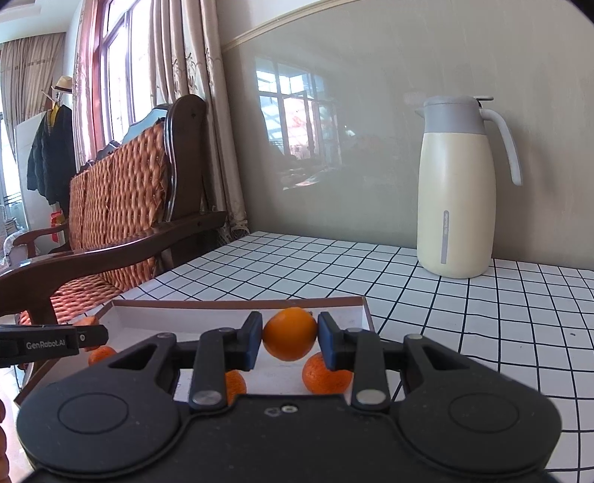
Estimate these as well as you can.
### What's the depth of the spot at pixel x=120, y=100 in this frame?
Somewhere near 1.417 m.

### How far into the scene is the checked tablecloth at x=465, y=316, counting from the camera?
Maybe 0.290 m.

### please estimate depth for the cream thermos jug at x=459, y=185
Depth: 0.342 m.

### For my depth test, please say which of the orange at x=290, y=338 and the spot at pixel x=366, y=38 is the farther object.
The spot at pixel x=366, y=38 is more distant.

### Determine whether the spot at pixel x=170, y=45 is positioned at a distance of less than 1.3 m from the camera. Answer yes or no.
Yes.

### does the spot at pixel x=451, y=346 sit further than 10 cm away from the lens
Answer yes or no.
Yes.

